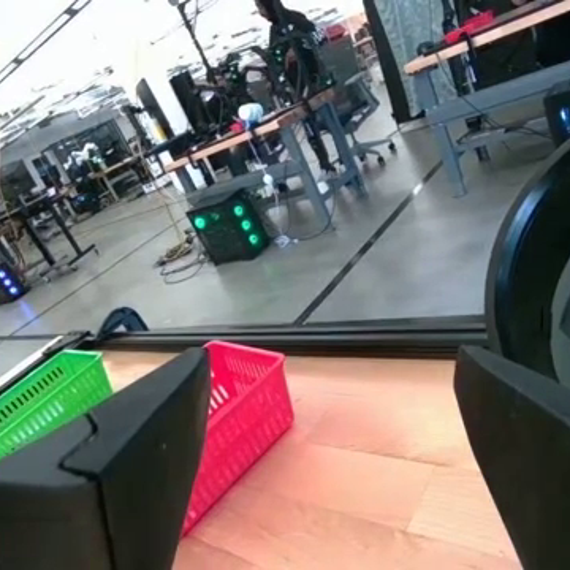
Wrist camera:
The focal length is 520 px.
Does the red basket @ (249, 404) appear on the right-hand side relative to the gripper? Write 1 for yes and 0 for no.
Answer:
0
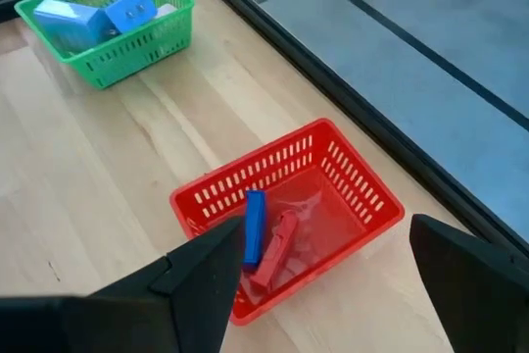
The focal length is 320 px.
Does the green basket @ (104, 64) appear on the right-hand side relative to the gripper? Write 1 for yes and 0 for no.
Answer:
0
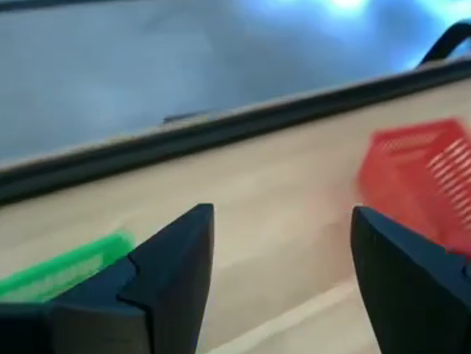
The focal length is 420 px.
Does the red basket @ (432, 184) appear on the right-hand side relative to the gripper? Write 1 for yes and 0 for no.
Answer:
1
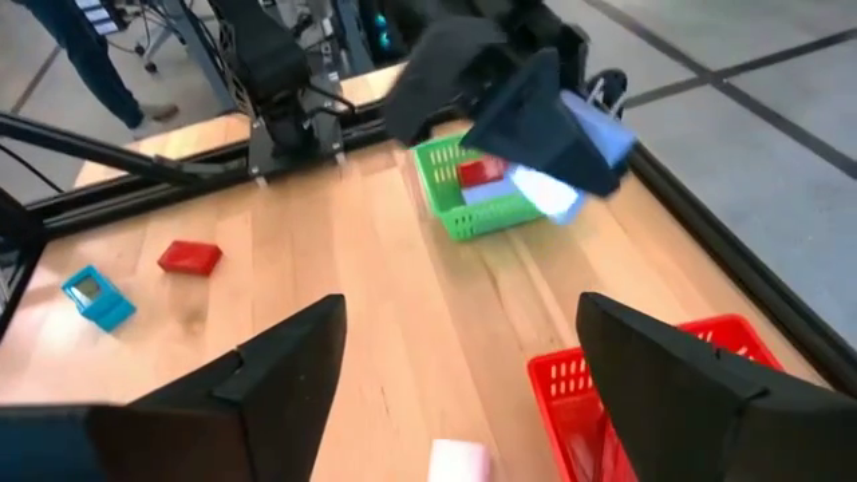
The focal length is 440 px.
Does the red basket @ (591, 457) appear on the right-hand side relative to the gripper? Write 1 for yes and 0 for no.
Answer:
1
